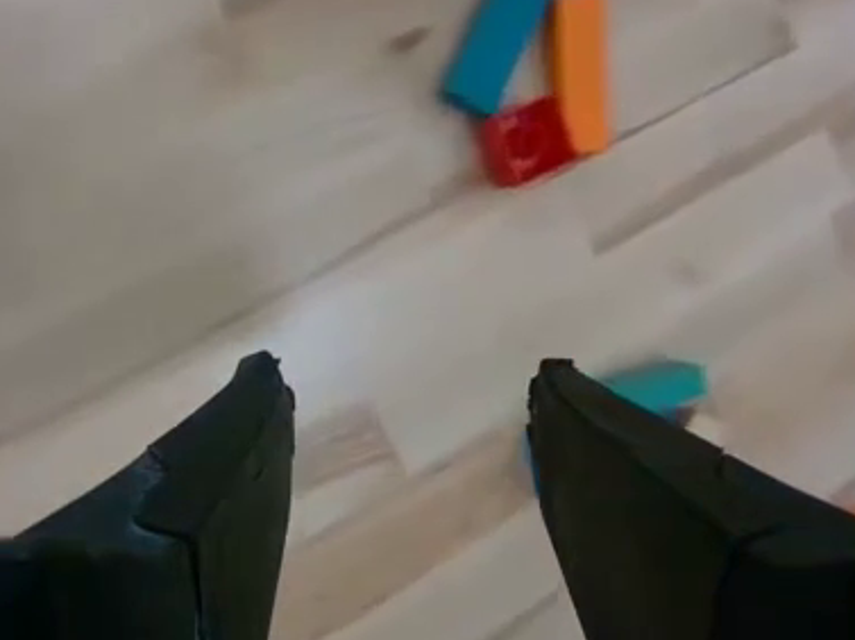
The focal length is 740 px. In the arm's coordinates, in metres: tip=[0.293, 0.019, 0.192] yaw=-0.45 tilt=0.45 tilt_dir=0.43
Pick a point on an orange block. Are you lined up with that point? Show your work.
Orange block: pixel (579, 5)
Going straight down, the gripper lands at: (228, 307)
Offset right in the picture ≈ 0.156 m
Offset up in the picture ≈ 0.133 m
Picture right, in the arm's axes = (cos(yaw), sin(yaw)) = (cos(-0.45), sin(-0.45)) = (0.900, -0.435)
Picture up, in the arm's axes = (-sin(yaw), cos(yaw)) = (0.435, 0.900)
Move = offset right * picture right + offset up * picture up = 0.156 * (0.900, -0.435) + 0.133 * (0.435, 0.900) = (0.198, 0.052) m
Goal = tip + move = (0.293, 0.019) + (0.198, 0.052) = (0.491, 0.071) m
Distance to move = sqrt(0.198^2 + 0.052^2) = 0.205 m
Lined up (within 0.02 m)? 0.205 >= 0.02, so no
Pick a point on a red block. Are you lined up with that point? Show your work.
Red block: pixel (525, 141)
Going straight down, the gripper lands at: (228, 307)
Offset right in the picture ≈ 0.125 m
Offset up in the picture ≈ 0.069 m
Picture right, in the arm's axes = (cos(yaw), sin(yaw)) = (cos(-0.45), sin(-0.45)) = (0.900, -0.435)
Picture up, in the arm's axes = (-sin(yaw), cos(yaw)) = (0.435, 0.900)
Move = offset right * picture right + offset up * picture up = 0.125 * (0.900, -0.435) + 0.069 * (0.435, 0.900) = (0.143, 0.008) m
Goal = tip + move = (0.293, 0.019) + (0.143, 0.008) = (0.436, 0.027) m
Distance to move = sqrt(0.143^2 + 0.008^2) = 0.143 m
Lined up (within 0.02 m)? 0.143 >= 0.02, so no
